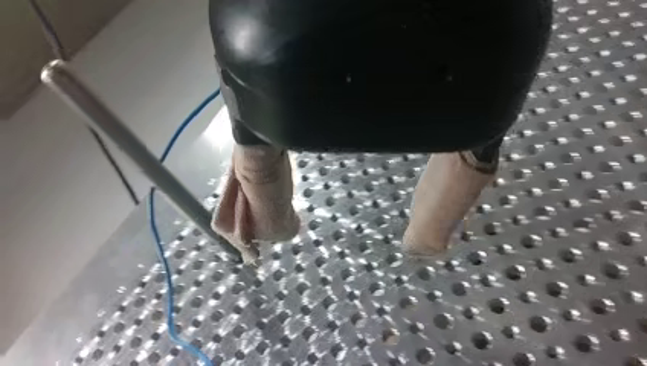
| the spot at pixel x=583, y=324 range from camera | 21.3 cm |
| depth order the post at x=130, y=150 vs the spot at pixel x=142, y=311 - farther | the spot at pixel x=142, y=311 |
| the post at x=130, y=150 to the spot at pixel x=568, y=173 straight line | 23.2 cm |
